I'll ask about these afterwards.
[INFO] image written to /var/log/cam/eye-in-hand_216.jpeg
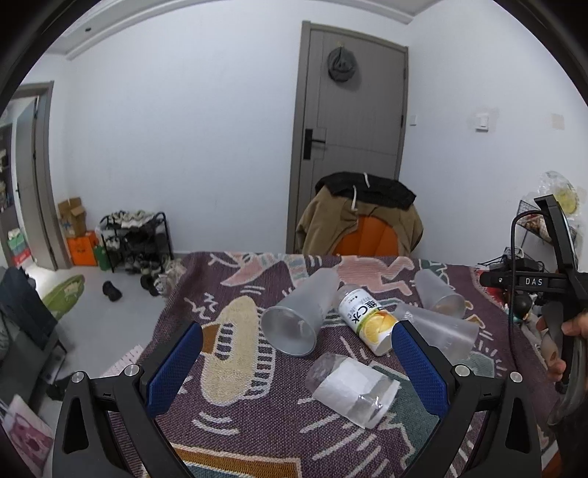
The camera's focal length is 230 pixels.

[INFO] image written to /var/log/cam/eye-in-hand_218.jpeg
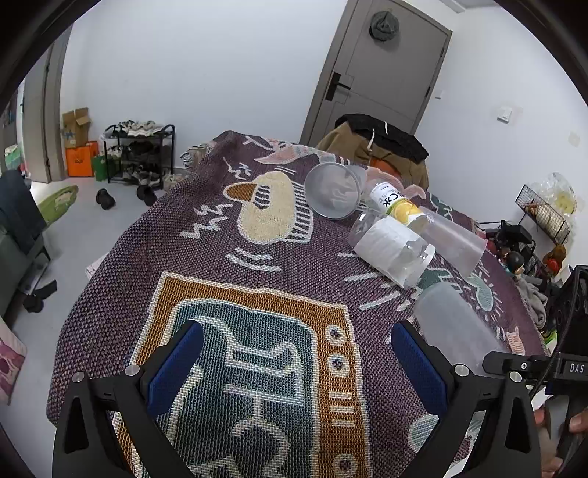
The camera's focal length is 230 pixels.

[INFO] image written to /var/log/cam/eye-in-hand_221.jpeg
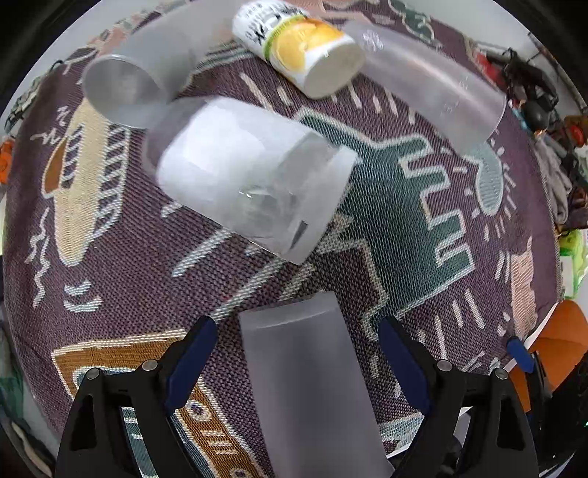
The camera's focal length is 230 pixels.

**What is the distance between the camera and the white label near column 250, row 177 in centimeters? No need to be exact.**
roughly 8 cm

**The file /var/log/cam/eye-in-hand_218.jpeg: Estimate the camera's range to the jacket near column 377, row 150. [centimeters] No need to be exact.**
roughly 101 cm

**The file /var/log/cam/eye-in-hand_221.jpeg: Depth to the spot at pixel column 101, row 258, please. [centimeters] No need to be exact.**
roughly 13 cm

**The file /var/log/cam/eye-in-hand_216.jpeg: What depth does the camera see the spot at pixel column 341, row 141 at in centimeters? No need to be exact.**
roughly 150 cm

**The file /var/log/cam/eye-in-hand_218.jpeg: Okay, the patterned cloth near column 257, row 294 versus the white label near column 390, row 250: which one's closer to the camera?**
the patterned cloth

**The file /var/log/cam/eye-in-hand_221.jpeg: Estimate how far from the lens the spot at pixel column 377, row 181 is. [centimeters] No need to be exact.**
roughly 16 cm

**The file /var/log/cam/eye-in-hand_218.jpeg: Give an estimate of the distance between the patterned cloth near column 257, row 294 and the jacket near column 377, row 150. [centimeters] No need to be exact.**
roughly 108 cm

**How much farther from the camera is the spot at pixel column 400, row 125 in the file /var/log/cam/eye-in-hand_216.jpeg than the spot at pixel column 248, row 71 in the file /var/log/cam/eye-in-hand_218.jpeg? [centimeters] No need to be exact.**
26 cm

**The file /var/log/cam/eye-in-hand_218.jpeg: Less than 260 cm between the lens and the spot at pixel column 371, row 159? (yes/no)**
yes

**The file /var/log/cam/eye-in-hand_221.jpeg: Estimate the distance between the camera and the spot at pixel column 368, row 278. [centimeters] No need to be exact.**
roughly 15 cm

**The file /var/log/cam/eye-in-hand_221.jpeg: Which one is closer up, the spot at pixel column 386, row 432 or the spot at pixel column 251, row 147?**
the spot at pixel column 251, row 147

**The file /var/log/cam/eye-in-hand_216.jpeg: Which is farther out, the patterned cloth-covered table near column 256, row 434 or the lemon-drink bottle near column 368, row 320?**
the lemon-drink bottle

